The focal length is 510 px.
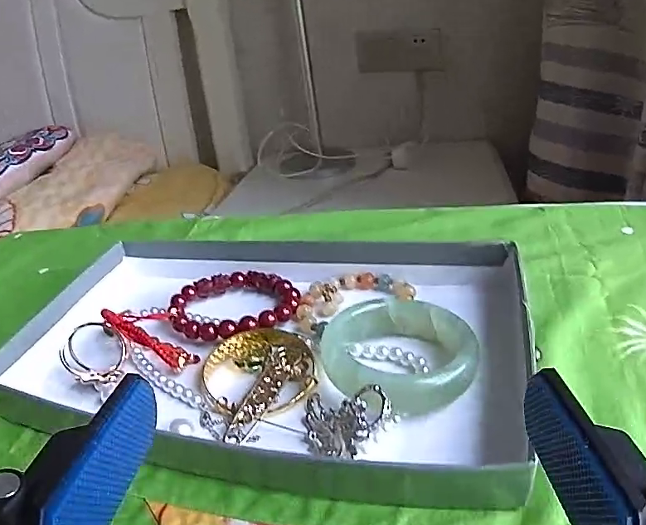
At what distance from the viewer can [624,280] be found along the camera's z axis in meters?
0.296

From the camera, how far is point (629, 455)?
2.89 inches

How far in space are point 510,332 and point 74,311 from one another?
283 millimetres

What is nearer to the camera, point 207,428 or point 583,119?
point 207,428

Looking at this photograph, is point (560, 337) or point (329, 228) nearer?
point (560, 337)

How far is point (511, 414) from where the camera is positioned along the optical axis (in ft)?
0.716

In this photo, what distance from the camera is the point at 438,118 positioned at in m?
1.038

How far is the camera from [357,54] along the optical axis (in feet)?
3.294

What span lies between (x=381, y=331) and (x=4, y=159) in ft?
3.164

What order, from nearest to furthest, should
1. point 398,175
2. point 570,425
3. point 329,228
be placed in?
point 570,425 → point 329,228 → point 398,175

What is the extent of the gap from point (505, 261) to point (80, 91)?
1147mm

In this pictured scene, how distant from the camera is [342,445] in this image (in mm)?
211

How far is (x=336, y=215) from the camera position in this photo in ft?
1.435

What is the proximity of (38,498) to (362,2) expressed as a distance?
1055mm

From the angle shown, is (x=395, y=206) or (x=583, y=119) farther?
(x=395, y=206)

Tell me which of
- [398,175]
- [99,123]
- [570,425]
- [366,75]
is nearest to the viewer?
[570,425]

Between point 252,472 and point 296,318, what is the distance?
0.122 metres

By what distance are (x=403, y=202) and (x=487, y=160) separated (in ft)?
0.816

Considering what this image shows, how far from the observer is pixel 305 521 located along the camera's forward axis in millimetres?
189

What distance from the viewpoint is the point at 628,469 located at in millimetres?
70

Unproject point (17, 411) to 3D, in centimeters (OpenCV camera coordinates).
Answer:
(-17.2, 8.5, 24.1)

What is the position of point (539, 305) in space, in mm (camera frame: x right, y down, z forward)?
(130, 27, 288)

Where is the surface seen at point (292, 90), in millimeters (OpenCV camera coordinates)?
(-68, -370, 1063)
